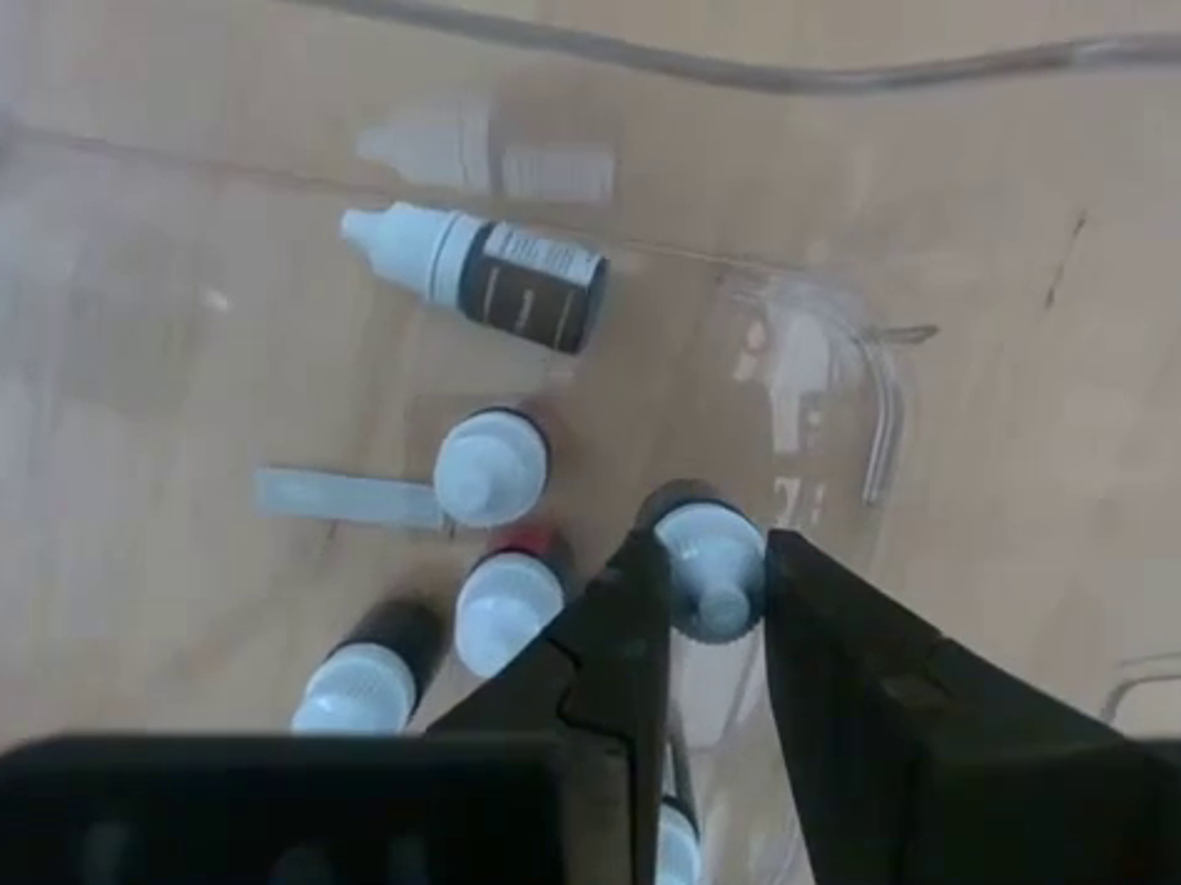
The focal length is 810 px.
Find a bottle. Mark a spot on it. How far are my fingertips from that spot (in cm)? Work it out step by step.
Where the fingertips would meet: at (707, 589), depth ~ 10.9 cm
Bottle: at (516, 277), depth ~ 13.8 cm
Ahead = object depth - fingertip depth = 13.8 - 10.9 = 2.9 cm
Right of the fingertips ~ -3.0 cm
Down from the fingertips ~ -4.8 cm
Distance = sqrt(ahead**2 + right**2 + down**2) = sqrt(2.9**2 + (-3.0)**2 + (-4.8)**2) = 6.4 cm
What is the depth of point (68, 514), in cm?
16.4
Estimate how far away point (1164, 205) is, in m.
0.155
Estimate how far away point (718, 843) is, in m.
0.172
